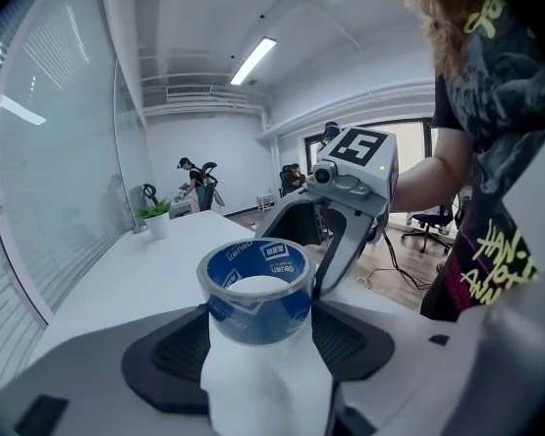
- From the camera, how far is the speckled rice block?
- Speckled rice block not found
- Give the pixel coordinates of the potted plant.
- (156, 221)
- Camera distance of the surface at (217, 187)?
- About 348cm
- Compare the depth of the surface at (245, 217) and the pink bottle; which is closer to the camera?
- No pink bottle in view
